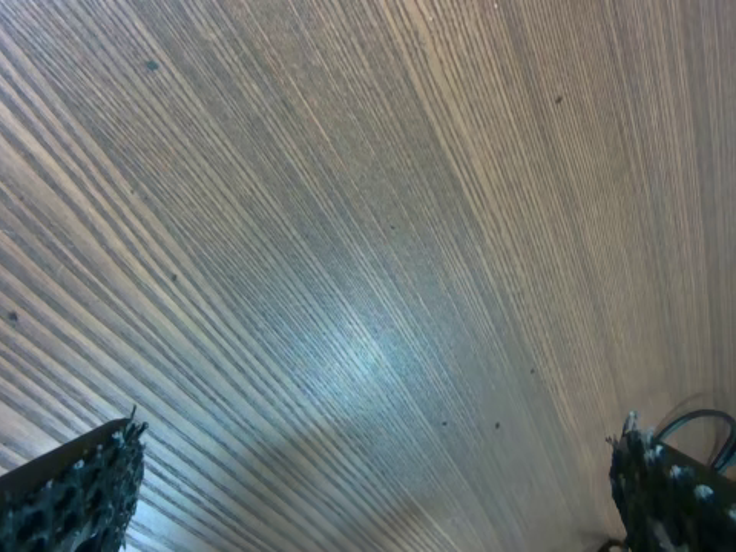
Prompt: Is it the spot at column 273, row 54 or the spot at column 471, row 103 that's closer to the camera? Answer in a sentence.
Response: Looking at the spot at column 273, row 54 and the spot at column 471, row 103, what sits nearer the lens is the spot at column 273, row 54.

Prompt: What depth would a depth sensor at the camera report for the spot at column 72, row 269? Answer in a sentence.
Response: From the lens, the spot at column 72, row 269 is about 0.196 meters away.

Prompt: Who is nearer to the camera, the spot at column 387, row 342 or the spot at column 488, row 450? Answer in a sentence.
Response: Of the two, the spot at column 387, row 342 and the spot at column 488, row 450, the one nearest the camera is the spot at column 387, row 342.

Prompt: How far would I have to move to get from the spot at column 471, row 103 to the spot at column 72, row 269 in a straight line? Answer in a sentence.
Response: The distance from the spot at column 471, row 103 to the spot at column 72, row 269 is 0.185 meters.

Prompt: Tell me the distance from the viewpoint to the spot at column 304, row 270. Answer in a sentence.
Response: In camera coordinates, the spot at column 304, row 270 has a depth of 0.234 meters.

